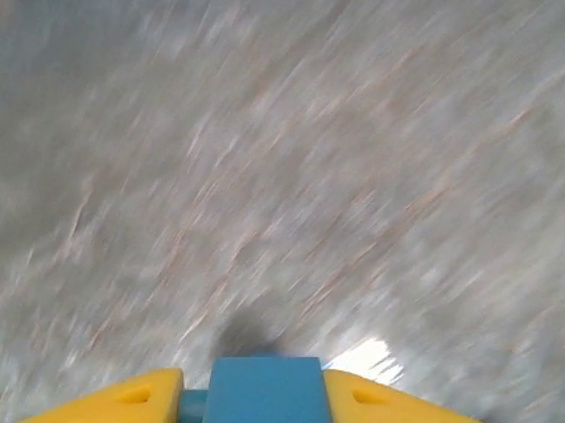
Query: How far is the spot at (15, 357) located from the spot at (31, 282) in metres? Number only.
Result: 0.026
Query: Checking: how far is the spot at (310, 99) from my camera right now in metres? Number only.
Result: 0.212
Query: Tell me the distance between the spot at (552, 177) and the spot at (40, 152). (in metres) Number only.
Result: 0.228
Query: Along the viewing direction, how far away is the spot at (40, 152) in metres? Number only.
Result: 0.174
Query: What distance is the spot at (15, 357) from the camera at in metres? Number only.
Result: 0.169
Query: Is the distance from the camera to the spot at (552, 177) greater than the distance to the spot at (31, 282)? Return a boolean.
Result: True
